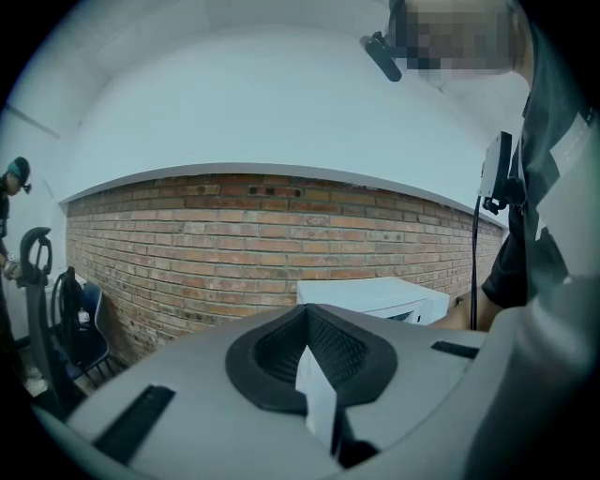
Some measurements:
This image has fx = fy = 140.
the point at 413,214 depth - 69.6cm
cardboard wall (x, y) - not visible
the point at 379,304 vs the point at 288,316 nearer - the point at 288,316
